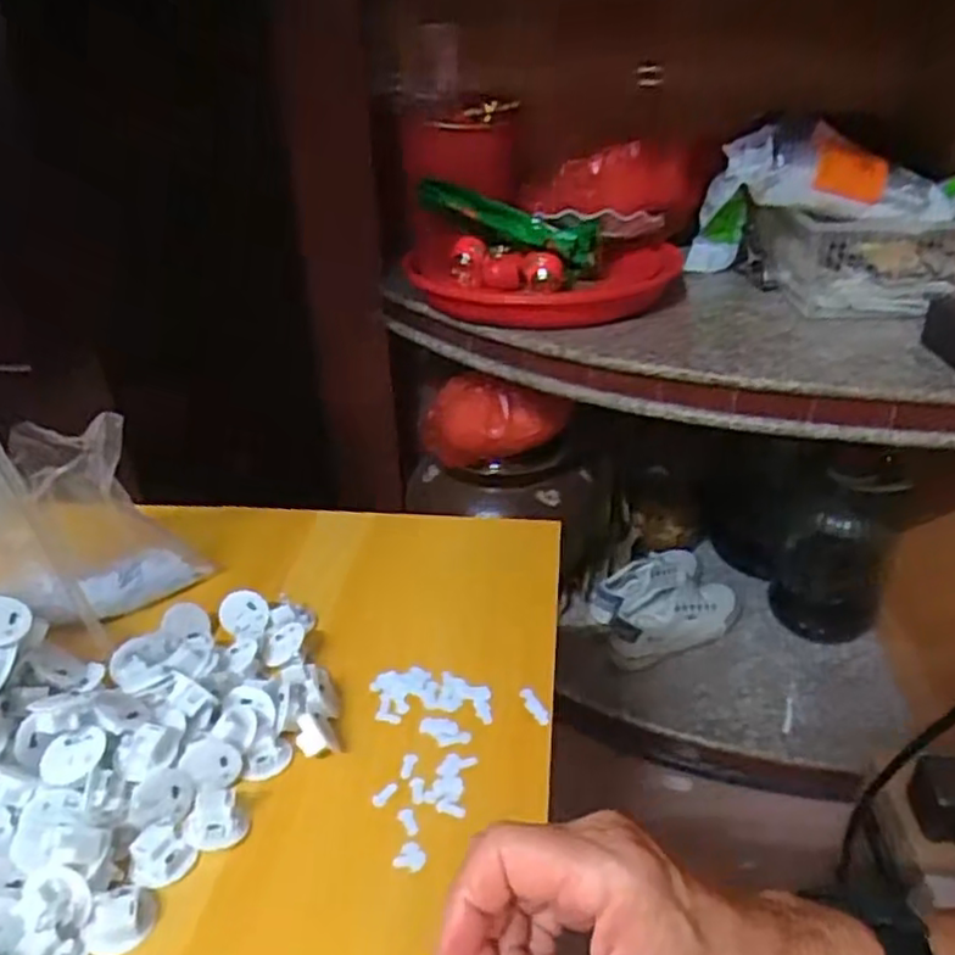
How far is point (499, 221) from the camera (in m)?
0.994
